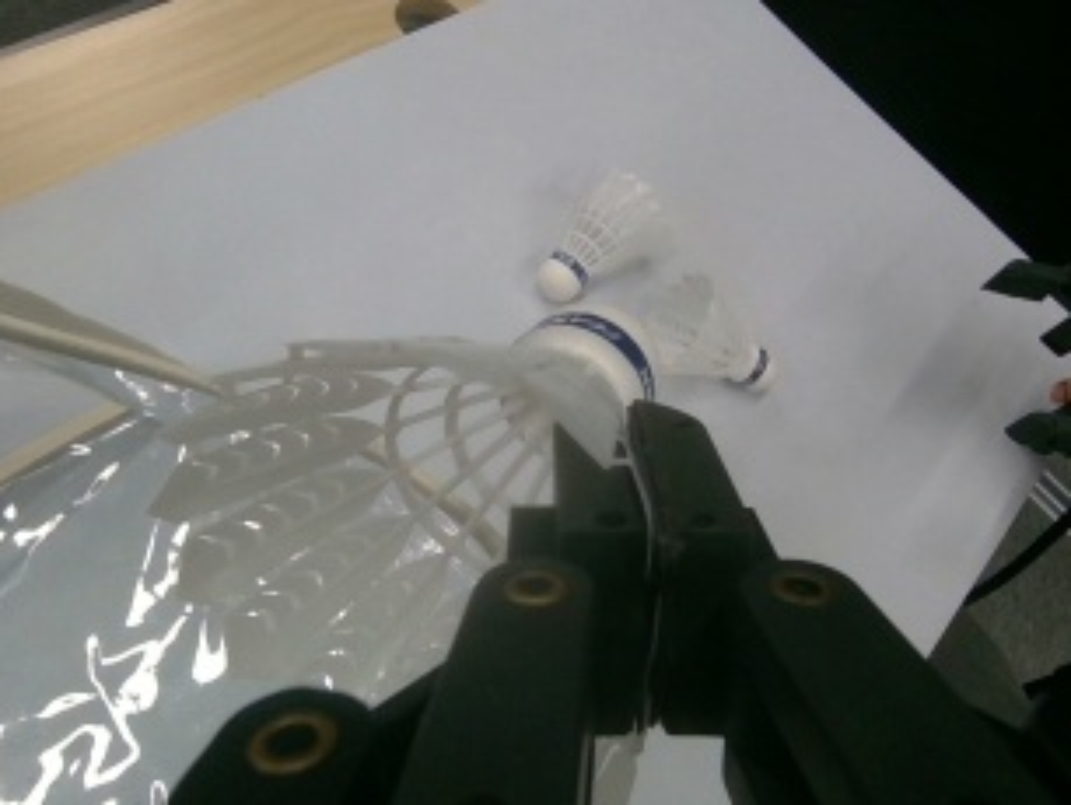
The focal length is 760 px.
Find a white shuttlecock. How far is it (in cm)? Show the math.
Location: (614, 229)
Edges: (545, 296), (651, 190)
Apparent size = sqrt((651 - 545)**2 + (296 - 190)**2) = 150 px
True size ~ 8.4 cm
Distance from the camera = focal length * true size / apparent size = 760 * 8.4 / 150 = 42.6 cm
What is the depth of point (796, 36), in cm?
61.4
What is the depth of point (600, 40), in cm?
53.5
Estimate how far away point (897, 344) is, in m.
0.518
